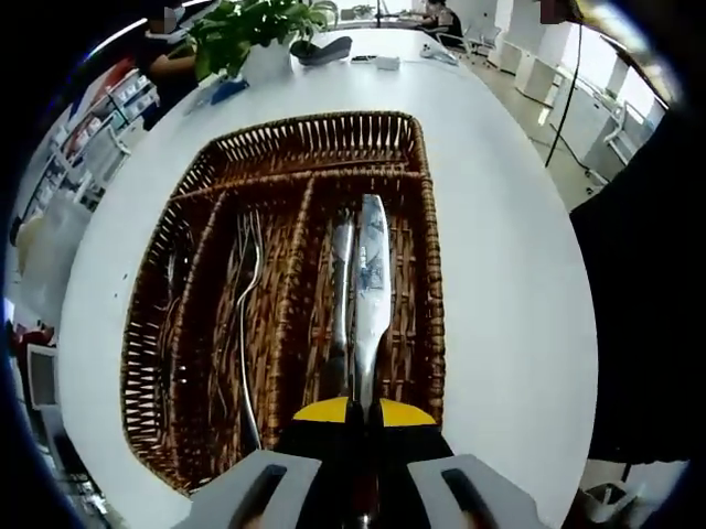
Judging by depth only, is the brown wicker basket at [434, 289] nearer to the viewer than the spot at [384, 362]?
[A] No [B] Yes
[B]
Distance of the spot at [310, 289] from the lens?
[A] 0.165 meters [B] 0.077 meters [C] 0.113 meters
[A]
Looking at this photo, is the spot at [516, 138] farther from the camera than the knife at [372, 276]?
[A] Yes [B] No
[A]
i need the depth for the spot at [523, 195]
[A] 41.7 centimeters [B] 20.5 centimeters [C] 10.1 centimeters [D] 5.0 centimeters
[B]
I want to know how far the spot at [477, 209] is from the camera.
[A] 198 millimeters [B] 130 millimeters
[A]
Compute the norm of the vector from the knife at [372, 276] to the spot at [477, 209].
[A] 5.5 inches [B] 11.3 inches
[A]
